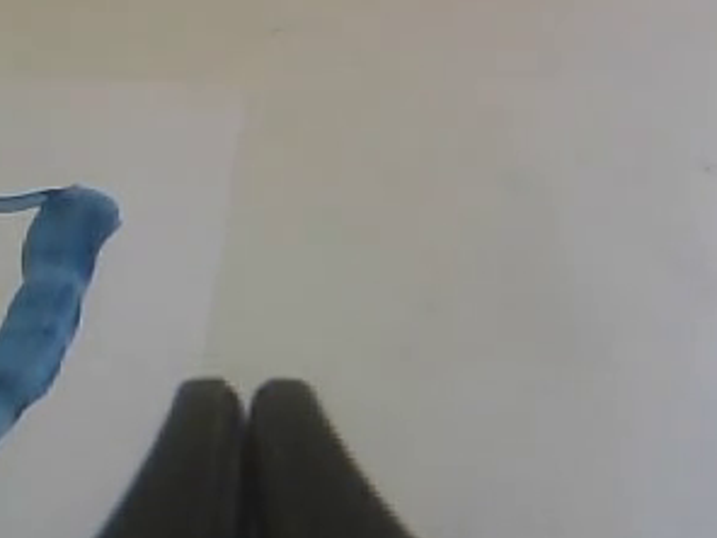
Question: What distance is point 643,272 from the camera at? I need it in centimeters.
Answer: Around 38.8 cm.

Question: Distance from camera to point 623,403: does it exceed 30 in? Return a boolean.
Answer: false

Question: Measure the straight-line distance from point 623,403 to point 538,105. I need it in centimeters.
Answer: Close to 15.3 cm.

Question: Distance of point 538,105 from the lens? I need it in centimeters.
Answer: It's about 46.1 cm away.

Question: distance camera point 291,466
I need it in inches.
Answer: Somewhere near 3.9 in.

